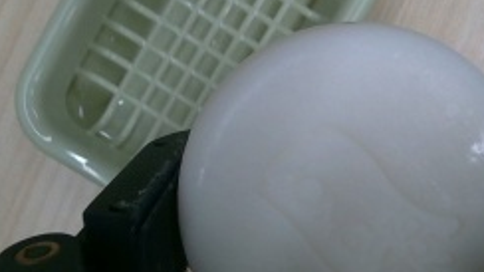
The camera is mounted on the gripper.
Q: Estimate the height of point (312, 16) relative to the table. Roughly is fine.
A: 0 centimetres
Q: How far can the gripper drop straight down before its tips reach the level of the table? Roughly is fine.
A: 6 centimetres
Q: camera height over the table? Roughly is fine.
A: 17 centimetres
